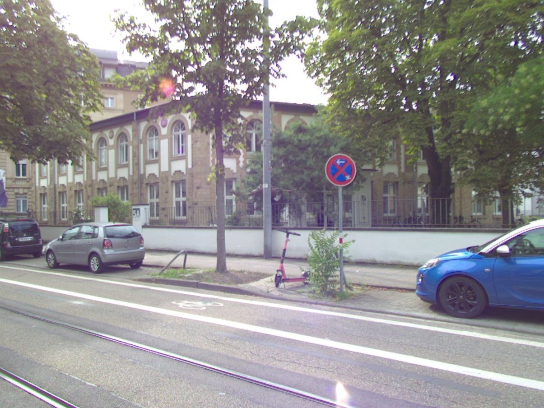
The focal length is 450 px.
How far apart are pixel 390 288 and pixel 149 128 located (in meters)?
22.0

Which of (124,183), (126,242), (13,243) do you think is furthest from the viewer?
(124,183)

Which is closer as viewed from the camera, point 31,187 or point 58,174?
point 58,174

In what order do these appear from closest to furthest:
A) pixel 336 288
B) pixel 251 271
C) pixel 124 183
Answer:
pixel 336 288 → pixel 251 271 → pixel 124 183

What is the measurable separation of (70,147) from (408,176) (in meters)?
22.2

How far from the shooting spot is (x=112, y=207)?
69.9 ft

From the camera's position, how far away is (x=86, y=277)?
11710 millimetres

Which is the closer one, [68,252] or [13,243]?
[68,252]

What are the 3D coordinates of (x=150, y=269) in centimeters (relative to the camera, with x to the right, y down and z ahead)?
(-378, 197, 1361)

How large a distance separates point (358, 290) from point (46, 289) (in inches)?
260

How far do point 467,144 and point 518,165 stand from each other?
2932 millimetres

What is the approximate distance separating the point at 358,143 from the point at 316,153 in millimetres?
2296

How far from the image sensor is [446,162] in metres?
22.1

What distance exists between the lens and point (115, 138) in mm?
29721

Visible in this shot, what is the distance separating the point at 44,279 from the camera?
11.2 metres

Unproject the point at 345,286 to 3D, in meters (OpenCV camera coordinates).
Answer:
(1.52, 1.70, 9.82)

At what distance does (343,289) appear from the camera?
363 inches

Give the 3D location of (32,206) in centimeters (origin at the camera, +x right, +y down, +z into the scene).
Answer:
(-2509, 25, 4450)

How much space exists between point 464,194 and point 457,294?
2889 cm

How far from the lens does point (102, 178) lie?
3078 cm

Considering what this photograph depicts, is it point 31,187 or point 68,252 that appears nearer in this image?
point 68,252

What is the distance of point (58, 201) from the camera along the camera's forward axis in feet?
112

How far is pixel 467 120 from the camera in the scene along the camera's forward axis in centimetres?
1809
